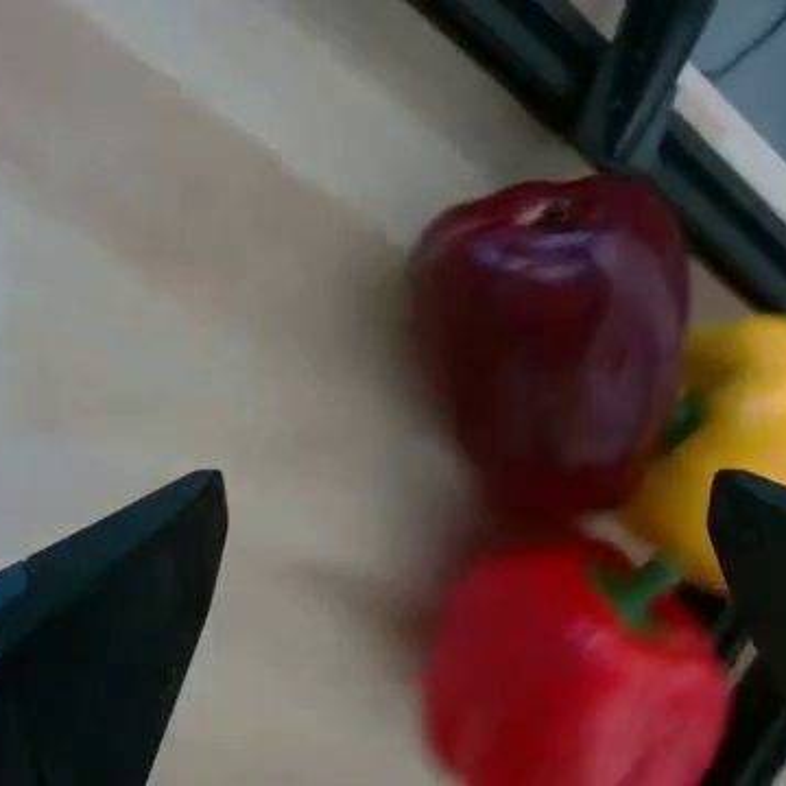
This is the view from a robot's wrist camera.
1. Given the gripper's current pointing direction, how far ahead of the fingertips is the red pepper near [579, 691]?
4 cm
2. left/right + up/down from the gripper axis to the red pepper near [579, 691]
3 cm right, 7 cm down
